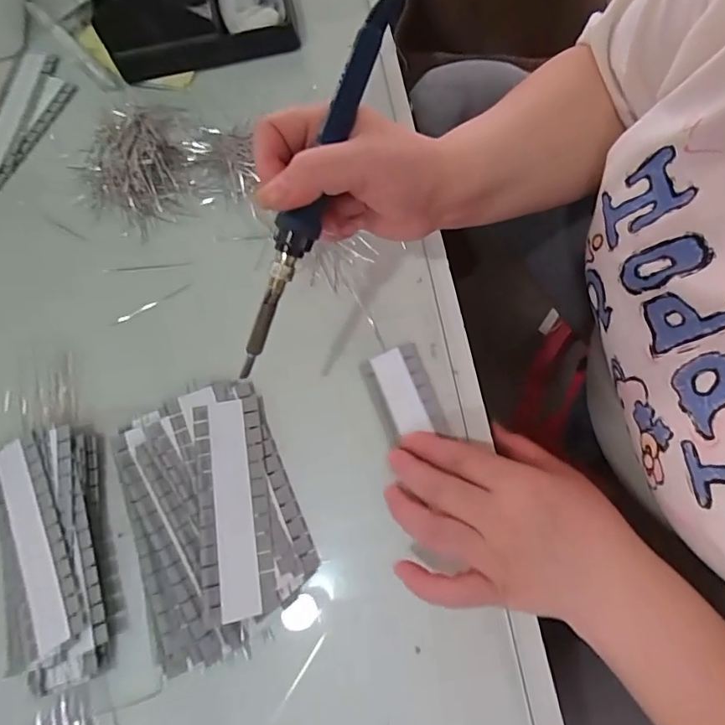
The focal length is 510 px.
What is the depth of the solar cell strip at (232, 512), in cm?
31.2
